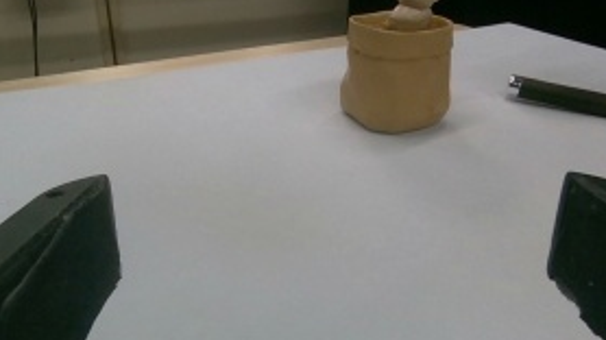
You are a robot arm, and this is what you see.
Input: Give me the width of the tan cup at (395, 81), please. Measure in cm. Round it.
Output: 7 cm
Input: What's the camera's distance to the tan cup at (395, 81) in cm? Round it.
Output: 34 cm
